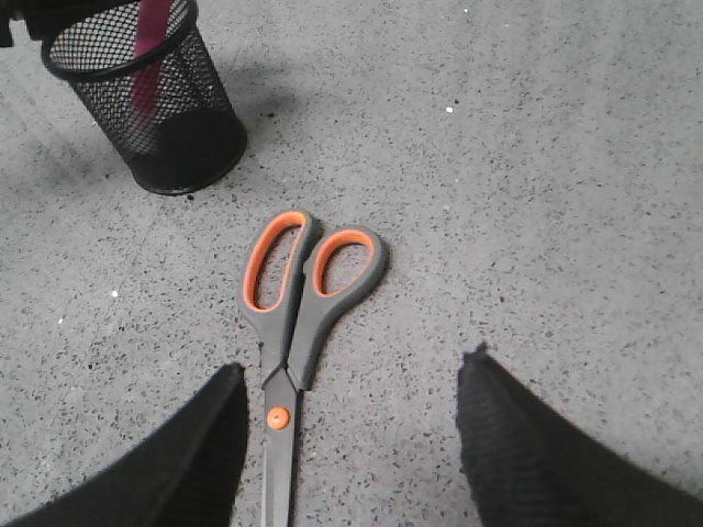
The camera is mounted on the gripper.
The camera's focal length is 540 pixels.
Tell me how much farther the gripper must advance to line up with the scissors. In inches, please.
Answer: roughly 5.6 inches
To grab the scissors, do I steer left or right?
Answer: left
